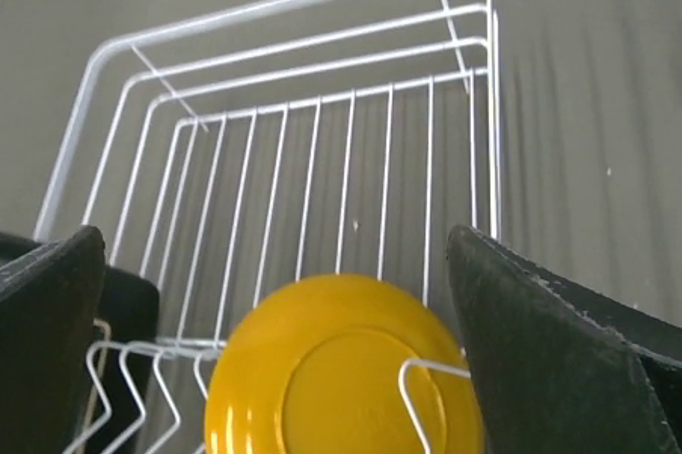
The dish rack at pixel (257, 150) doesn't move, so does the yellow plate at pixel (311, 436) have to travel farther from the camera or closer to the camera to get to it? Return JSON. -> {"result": "farther"}
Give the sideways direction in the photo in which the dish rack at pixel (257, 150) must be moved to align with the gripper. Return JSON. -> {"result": "right"}
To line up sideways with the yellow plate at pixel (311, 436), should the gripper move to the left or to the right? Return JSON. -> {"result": "right"}
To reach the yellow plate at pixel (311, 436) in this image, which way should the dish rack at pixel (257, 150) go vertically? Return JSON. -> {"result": "down"}
